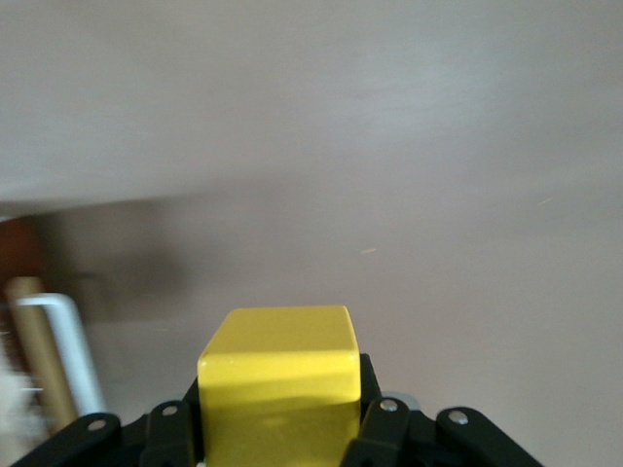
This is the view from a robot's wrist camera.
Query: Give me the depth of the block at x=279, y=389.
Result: 11.9 centimeters
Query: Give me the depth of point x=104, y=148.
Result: 46.7 centimeters
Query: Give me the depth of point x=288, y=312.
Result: 15.3 centimeters
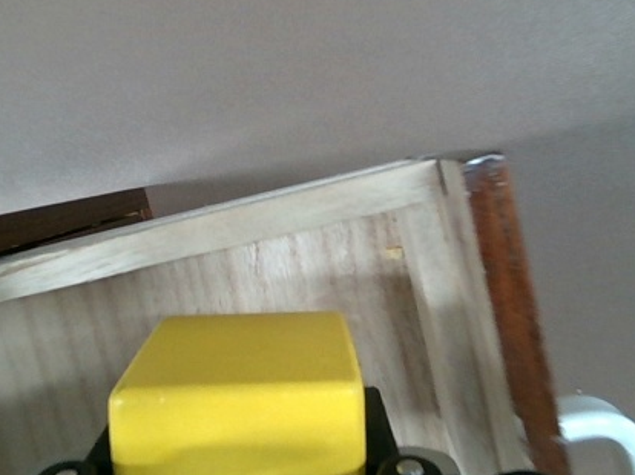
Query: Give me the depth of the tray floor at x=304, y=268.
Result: 18.3 centimeters
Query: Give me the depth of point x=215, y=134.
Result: 30.5 centimeters
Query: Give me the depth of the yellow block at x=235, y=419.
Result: 11.8 centimeters
